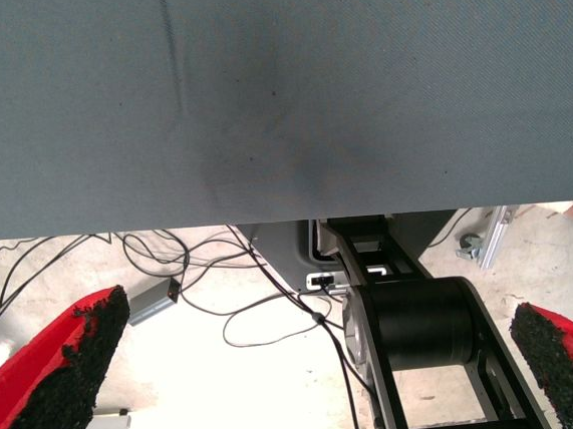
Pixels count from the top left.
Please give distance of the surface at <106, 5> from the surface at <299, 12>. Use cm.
Looks like 8.3 centimetres.

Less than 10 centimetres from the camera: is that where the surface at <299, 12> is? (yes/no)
no

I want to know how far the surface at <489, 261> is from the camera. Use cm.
Maybe 131.7 centimetres.

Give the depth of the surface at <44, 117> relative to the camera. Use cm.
The surface at <44, 117> sits about 18.8 centimetres away.

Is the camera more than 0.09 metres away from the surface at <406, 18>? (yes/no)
yes

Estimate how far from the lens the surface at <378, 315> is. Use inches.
I'd say 19.8 inches.

